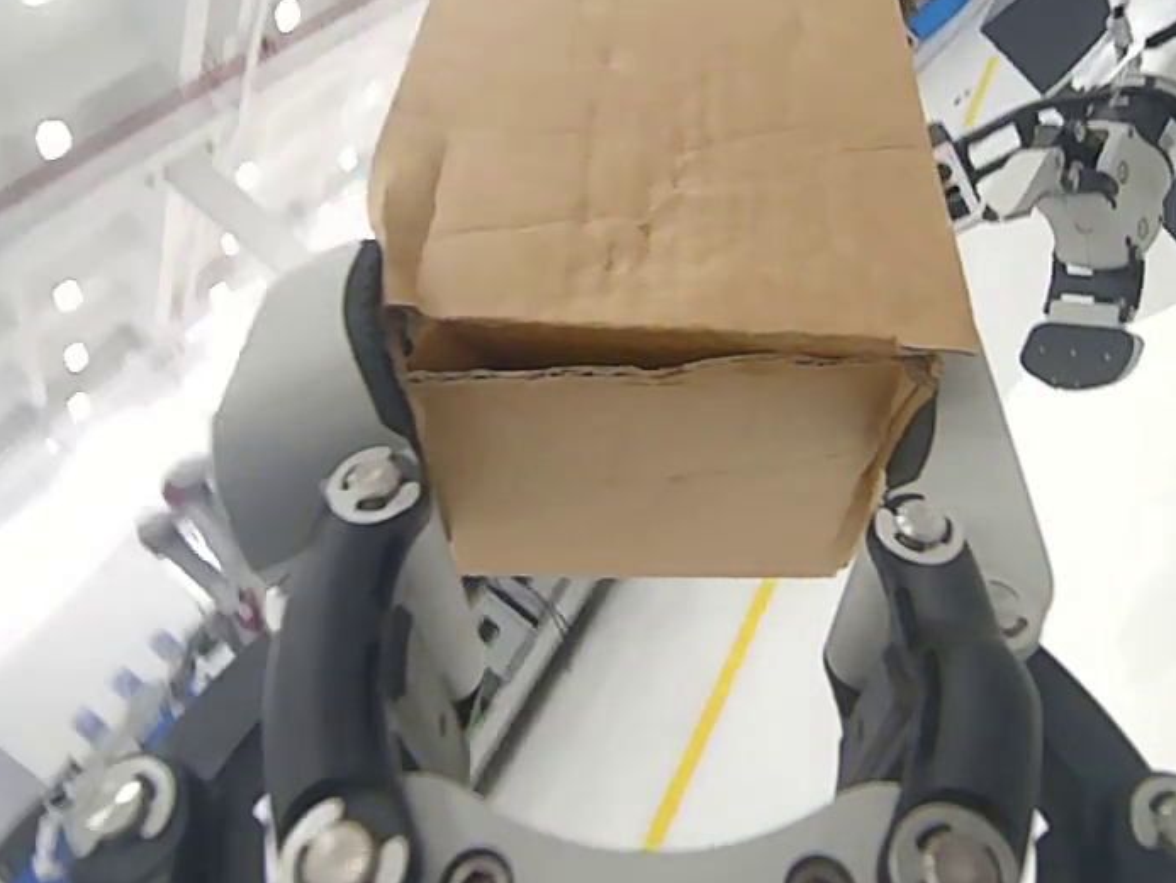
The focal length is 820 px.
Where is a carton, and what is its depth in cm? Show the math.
Pixel: (660, 265)
Endpoints: (384, 269), (961, 269)
Size in pixels = 961 - 384 = 577 px
Physical size ~ 7.3 cm
Depth = focal length * physical size / size in pixels = 820 * 7.3 / 577 = 10.4 cm
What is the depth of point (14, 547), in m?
7.119
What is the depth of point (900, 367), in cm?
10.0
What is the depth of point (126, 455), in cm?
761.5
